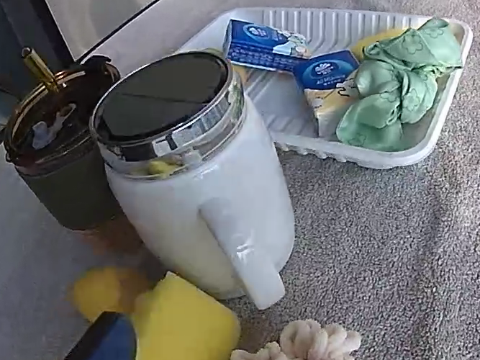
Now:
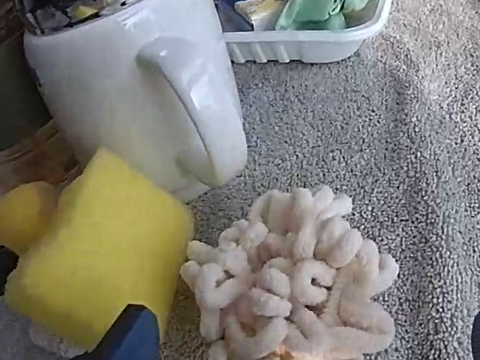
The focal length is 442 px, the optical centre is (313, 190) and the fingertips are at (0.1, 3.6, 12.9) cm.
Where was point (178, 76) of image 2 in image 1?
[228, 238]
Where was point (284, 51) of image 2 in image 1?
[341, 158]
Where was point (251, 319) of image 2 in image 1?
out of view
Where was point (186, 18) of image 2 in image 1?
[240, 177]
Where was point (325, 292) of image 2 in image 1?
out of view
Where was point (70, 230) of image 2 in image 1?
[145, 340]
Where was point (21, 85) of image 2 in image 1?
[101, 186]
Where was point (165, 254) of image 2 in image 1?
[215, 359]
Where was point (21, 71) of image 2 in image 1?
[102, 180]
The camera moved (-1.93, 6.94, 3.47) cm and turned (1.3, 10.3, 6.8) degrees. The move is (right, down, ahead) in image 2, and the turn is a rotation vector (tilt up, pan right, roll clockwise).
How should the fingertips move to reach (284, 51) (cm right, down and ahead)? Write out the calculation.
Match in image 1: (341, 158)
Lens distortion: small
With the camera's turn undone = (341, 158) rotated by (-1.3, -10.3, -6.8) degrees = (258, 170)
Shift in y = 170 - 51 = 119 px
Pixels from centre = 170 - 190 = -20 px
Depth = (focal length × move down - pixels from centre × move ahead) / shift = (442 × 6.94 - (-20) × 3.47) / 119 = (3067.48 - (-69.4)) / 119 = 3136.88 / 119 = 26.4 cm
Right of the camera ≈ -1.8 cm
Down from the camera ≈ -8.6 cm
Offset = (right, down, depth) - fingertips = (-1.8, -8.6, 26.4) - (0.1, 3.6, 12.9) = (-1.9, -12.2, 13.5) cm
If I closed now, would that point be between the fingertips? no
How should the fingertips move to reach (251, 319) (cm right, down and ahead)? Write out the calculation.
Match in image 1: out of view, so can't triangulate
Depth by eye ≈ 12.3 cm
Right of the camera = (x - centre x) × depth / focal length = (251 - 313) × 12.3 / 442 = -1.7 cm
Down from the camera = (y - centre y) × depth / focal length = (319 - 190) × 12.3 / 442 = 3.6 cm
Offset = (right, down, depth) - fingertips = (-1.7, 3.6, 12.3) - (0.1, 3.6, 12.9) = (-1.8, 0.0, -0.6) cm
If I closed now, would that point be between the fingertips? yes
